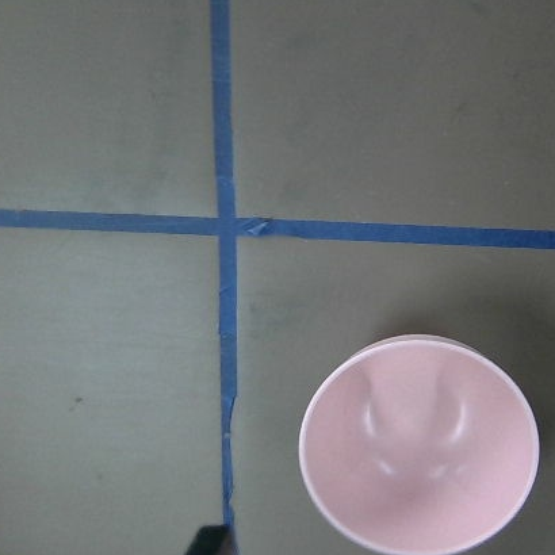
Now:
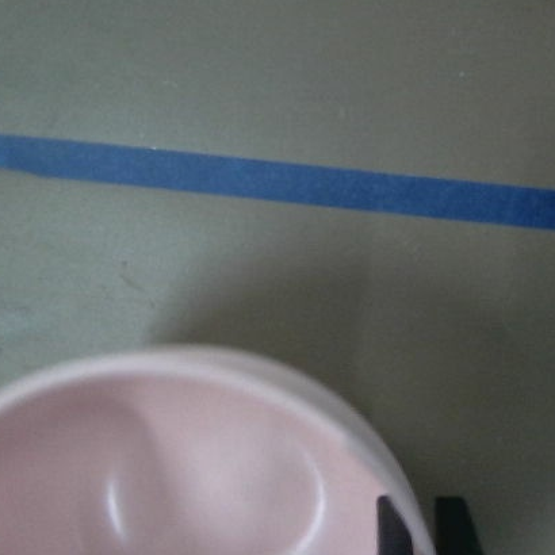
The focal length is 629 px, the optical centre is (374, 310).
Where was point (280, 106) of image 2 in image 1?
[424, 200]
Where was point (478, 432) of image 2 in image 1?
[522, 352]
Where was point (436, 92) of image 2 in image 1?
[496, 191]
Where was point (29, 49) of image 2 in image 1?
[306, 180]
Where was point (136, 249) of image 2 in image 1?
[351, 271]
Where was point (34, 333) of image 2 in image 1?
[294, 317]
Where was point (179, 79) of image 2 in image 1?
[377, 190]
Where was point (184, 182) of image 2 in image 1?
[377, 237]
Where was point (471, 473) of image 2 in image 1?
[520, 374]
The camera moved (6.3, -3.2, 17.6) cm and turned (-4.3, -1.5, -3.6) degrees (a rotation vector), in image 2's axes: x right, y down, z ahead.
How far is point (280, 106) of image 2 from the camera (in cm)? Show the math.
Same point in image 1: (424, 200)
Lens distortion: small
Corrected for the turn = (424, 200) rotated by (4.3, 1.5, 3.6) degrees = (450, 154)
Shift in x = 450 - 280 = 170 px
Pixels from centre = 450 - 374 = 76 px
Depth = (focal length × move right - pixels from centre × move ahead) / shift = (629 × 6.3 - 76 × 17.6) / 170 = (3962.7 - 1337.6) / 170 = 2625.1 / 170 = 15.4 cm
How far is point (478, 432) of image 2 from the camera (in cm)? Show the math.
Same point in image 1: (522, 352)
Lens distortion: small
Corrected for the turn = (522, 352) rotated by (4.3, 1.5, 3.6) degrees = (538, 315)
Shift in y = 315 - 432 = -117 px
Pixels from centre = 315 - 310 = 5 px
Depth = (focal length × move down - pixels from centre × move ahead) / shift = (629 × (-3.2) - 5 × 17.6) / (-117) = (-2012.8 - 88) / (-117) = -2100.8 / (-117) = 18.0 cm
